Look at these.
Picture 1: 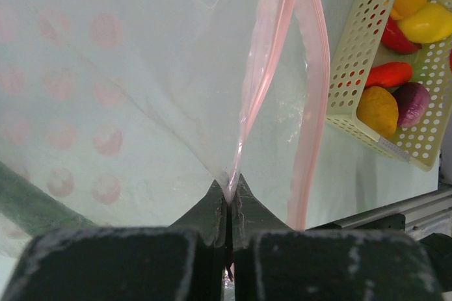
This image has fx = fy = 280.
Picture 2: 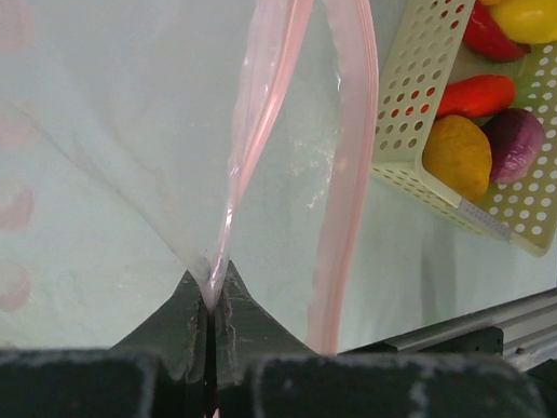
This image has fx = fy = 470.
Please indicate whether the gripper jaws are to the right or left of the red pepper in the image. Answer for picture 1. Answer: left
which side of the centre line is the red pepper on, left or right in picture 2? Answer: right
